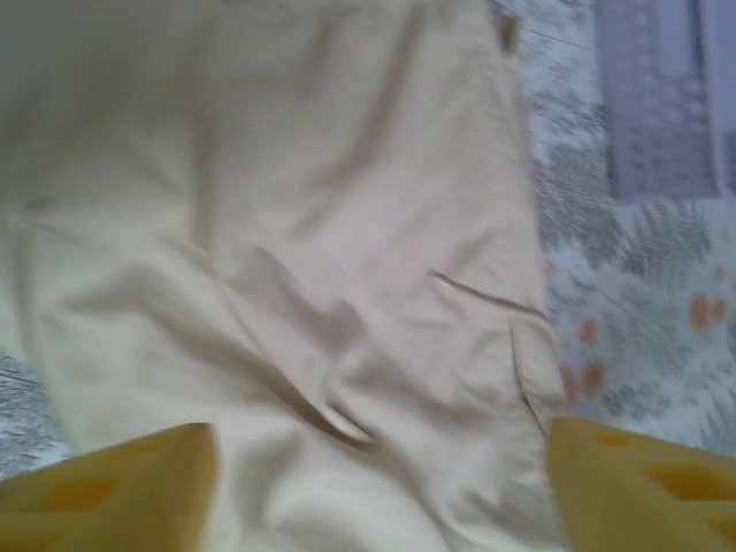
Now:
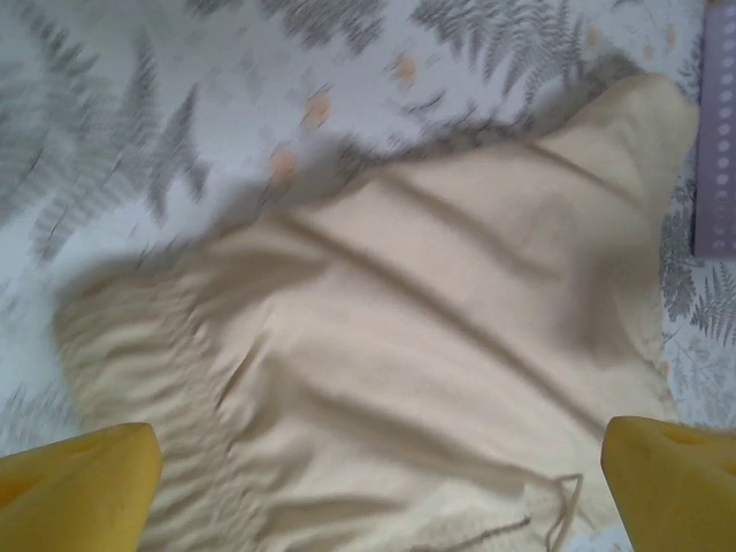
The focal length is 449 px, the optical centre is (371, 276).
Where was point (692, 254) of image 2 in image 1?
[612, 191]
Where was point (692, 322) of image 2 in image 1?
[622, 268]
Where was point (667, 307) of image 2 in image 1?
[582, 252]
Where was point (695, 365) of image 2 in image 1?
[633, 317]
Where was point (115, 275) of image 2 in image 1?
out of view
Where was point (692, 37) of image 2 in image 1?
out of view
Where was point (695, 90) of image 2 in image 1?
[589, 0]
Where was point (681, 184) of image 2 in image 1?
[585, 111]
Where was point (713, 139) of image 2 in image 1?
[615, 53]
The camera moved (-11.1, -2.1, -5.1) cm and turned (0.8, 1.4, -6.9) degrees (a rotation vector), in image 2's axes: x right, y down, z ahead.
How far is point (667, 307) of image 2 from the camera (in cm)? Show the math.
Same point in image 1: (582, 252)
Lens distortion: small
Corrected for the turn = (582, 252) rotated by (-0.8, -1.4, 6.9) degrees = (570, 283)
Parallax in x = 570 - 667 = -97 px
Pixels from centre = 570 - 371 = 199 px
Depth = (focal length * move right - pixels from centre * move ahead) / parallax = (449 * (-11.1) - 199 * (-5.1)) / (-97) = (-4983.9 - (-1014.9)) / (-97) = -3969 / (-97) = 40.9 cm
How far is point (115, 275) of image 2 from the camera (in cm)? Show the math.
Same point in image 1: out of view, so can't triangulate
Depth: about 18.1 cm
